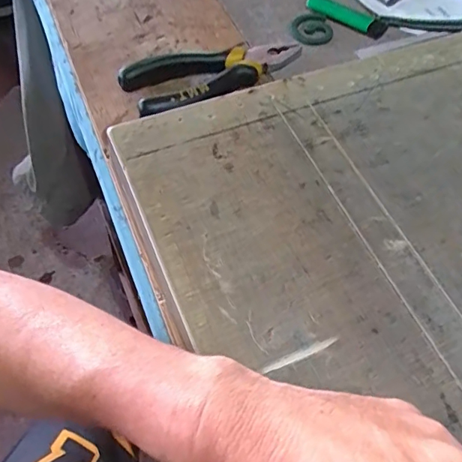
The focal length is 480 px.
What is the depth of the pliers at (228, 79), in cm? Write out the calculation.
Edge pixels: (127, 92), (300, 44)
Actual span across the view ≈ 14.9 cm
Span in the image = √((300 - 127)² + (92 - 44)²) = 180 px
Distance from the camera = focal length · actual span / span in the image = 480 · 14.9 / 180 = 39.7 cm
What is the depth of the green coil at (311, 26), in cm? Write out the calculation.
Edge pixels: (289, 29), (332, 29)
Actual span across the view ≈ 4.0 cm
Span in the image = 332 - 289 = 43 px
Distance from the camera = focal length · actual span / span in the image = 480 · 4.0 / 43 = 44.7 cm
